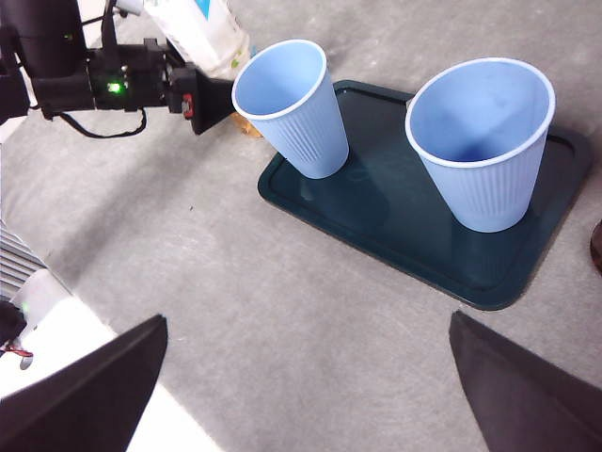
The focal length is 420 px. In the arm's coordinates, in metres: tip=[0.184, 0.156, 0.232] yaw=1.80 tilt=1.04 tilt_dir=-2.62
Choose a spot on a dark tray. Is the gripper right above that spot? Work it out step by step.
Dark tray: at (381, 204)
Spot straight below the gripper: (444, 434)
Gap right in the image ≈ -0.021 m
Gap up in the image ≈ 0.185 m
Image right, in the arm's axes = (cos(yaw), sin(yaw)) = (cos(1.80), sin(1.80)) = (-0.227, 0.974)
Image up, in the arm's axes = (-sin(yaw), cos(yaw)) = (-0.974, -0.227)
Move = gap right × image right + gap up × image up = -0.021 × (-0.227, 0.974) + 0.185 × (-0.974, -0.227) = (-0.175, -0.062) m
Target = tip + move = (0.184, 0.156) + (-0.175, -0.062) = (0.009, 0.094) m
Length of the move = √((-0.175)² + (-0.062)²) = 0.186 m
Lined up (within 0.02 m)? 0.186 ≥ 0.02, so no
